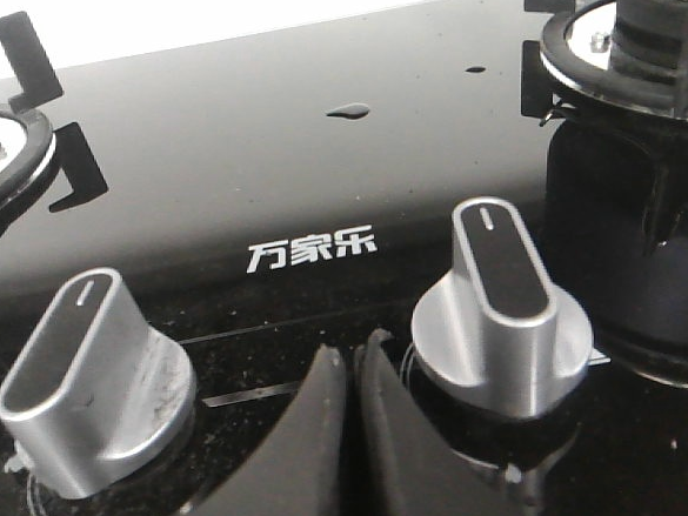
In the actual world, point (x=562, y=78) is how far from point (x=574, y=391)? 18.5 centimetres
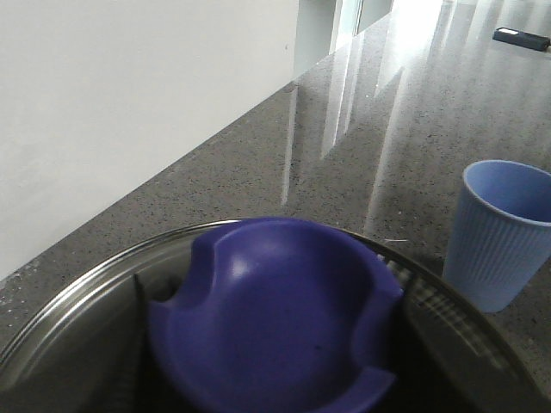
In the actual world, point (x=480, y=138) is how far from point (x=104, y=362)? 63.7 centimetres
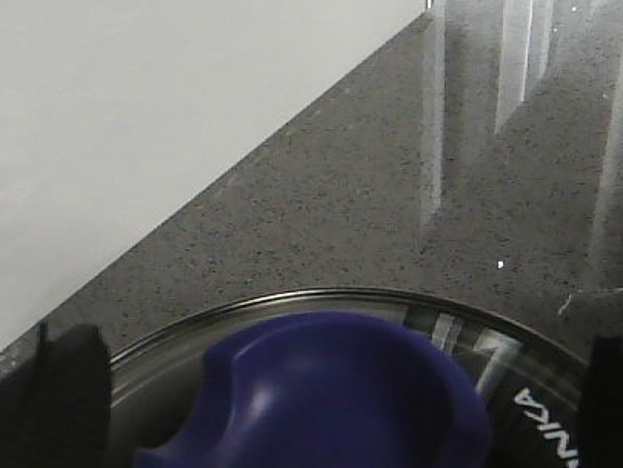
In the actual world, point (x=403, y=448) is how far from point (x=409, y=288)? 30.4 centimetres
